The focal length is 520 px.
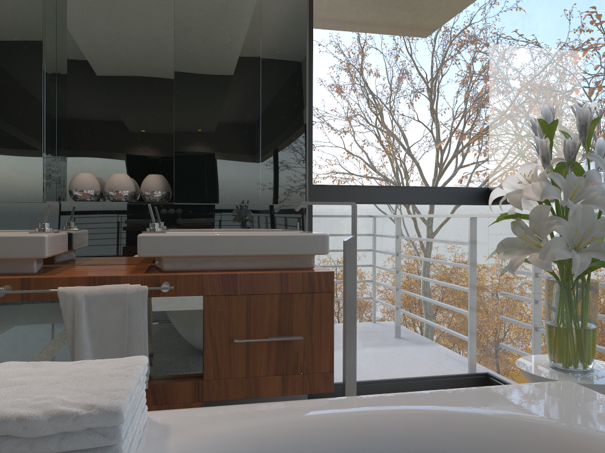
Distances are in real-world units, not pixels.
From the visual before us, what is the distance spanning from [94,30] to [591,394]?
98.2 inches

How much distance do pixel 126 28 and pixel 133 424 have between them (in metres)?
2.16

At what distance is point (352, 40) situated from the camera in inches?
204

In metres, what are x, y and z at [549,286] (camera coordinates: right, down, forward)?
(0.72, 0.19, 1.53)

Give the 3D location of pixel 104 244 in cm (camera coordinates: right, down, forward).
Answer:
(-88, 10, 232)

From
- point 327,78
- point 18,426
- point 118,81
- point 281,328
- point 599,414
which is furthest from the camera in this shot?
point 327,78

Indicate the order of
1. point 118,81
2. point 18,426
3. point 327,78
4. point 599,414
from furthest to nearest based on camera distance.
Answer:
1. point 327,78
2. point 118,81
3. point 599,414
4. point 18,426

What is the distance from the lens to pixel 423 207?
5224 mm

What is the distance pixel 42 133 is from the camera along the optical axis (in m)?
2.25

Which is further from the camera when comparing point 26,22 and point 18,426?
point 26,22

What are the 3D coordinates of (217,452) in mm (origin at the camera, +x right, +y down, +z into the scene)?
(-158, 429, 971)

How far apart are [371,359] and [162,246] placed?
234 inches

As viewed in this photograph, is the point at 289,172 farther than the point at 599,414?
Yes

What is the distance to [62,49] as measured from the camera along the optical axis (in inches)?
97.8

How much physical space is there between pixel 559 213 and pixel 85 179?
191 centimetres

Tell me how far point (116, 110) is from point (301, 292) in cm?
131

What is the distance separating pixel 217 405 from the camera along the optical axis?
2.45 m

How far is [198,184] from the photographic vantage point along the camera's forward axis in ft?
7.86

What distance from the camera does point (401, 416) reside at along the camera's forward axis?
3.64ft

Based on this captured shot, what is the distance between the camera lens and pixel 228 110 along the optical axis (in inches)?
95.4

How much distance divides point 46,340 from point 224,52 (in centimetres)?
143

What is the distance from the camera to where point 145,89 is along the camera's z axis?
257 cm

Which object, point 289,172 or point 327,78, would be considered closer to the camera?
point 289,172
